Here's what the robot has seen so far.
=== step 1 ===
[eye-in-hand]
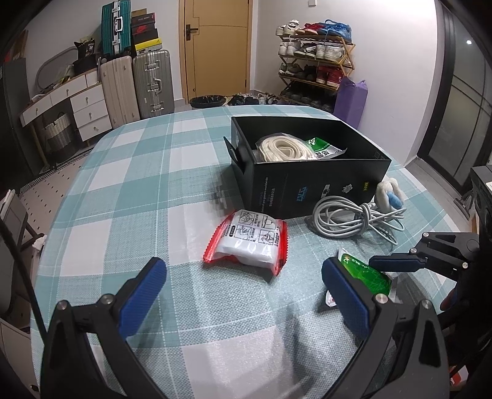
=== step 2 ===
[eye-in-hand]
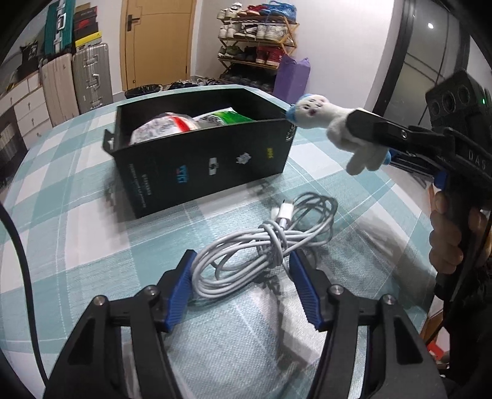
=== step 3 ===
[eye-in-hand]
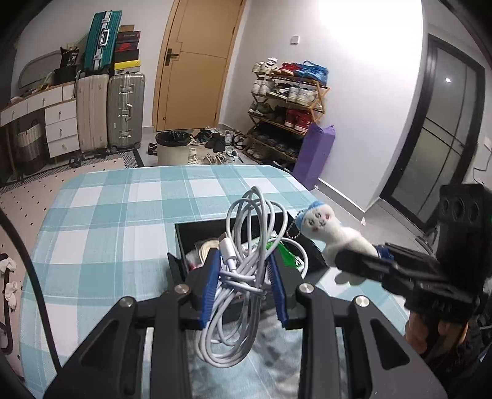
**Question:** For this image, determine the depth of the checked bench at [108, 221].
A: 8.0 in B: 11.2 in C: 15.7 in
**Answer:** B

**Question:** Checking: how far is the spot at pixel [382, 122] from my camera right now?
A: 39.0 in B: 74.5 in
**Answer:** A

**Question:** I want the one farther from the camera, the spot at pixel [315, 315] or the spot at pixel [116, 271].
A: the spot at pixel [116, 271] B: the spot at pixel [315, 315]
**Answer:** A

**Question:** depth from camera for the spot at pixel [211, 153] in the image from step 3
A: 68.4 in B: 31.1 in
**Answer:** A

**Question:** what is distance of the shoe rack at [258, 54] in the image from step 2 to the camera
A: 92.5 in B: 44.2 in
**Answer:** B

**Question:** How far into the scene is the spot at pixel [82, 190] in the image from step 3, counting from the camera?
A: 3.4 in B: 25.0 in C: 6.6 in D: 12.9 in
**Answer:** D

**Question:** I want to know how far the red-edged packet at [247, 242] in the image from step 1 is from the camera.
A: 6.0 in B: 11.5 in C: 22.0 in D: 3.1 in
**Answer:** A

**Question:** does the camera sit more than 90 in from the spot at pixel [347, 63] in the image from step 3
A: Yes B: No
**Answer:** B

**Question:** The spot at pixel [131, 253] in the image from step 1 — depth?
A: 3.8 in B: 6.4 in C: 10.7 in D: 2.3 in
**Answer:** B

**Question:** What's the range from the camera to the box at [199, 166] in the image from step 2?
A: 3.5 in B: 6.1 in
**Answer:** B

